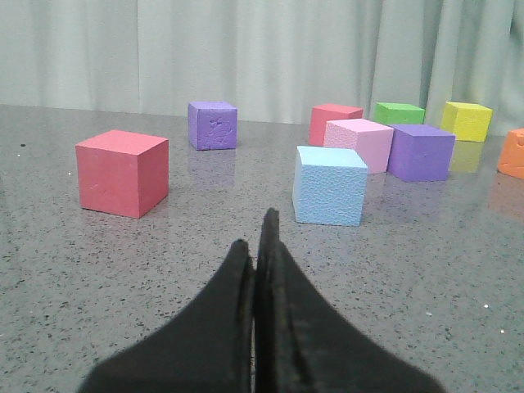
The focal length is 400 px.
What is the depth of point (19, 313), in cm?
24.0
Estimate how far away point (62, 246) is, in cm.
31.1
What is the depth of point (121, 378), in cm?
5.2
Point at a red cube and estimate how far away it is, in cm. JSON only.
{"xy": [122, 172], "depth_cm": 35.0}
